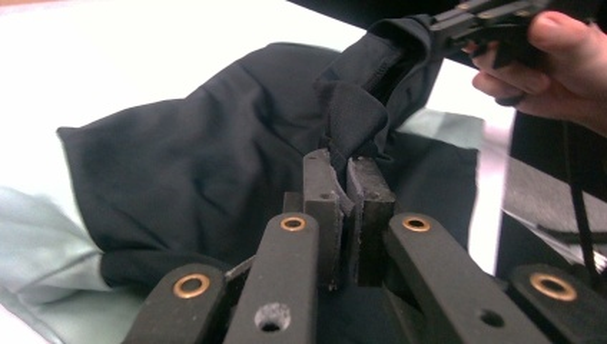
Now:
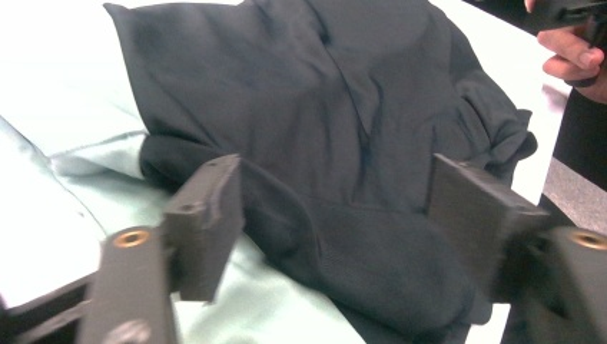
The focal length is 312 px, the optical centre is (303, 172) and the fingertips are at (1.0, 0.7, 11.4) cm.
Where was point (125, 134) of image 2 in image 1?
[81, 257]
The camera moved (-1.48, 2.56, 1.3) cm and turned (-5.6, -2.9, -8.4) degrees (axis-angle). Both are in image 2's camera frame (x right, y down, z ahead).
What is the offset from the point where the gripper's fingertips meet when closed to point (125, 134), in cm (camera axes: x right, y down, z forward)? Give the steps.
Match in image 1: (81, 257)
Lens distortion: small
With the camera's turn undone = (81, 257) rotated by (5.6, 2.9, 8.4) degrees = (100, 193)
Parallax in y = 193 - 134 = 59 px
Pixels from centre = 193 - 172 = 21 px
Depth = (focal length * move down - pixels from centre * move ahead) / parallax = (312 * 2.56 - 21 * 1.3) / 59 = (798.72 - 27.3) / 59 = 771.42 / 59 = 13.1 cm
Right of the camera = (x - centre x) * depth / focal length = (125 - 303) * 13.1 / 312 = -7.5 cm
Down from the camera = (y - centre y) * depth / focal length = (134 - 172) * 13.1 / 312 = -1.6 cm
Offset = (right, down, depth) - fingertips = (-7.5, -1.6, 13.1) - (1.0, 0.7, 11.4) = (-8.5, -2.3, 1.7) cm
Between the fingers? no
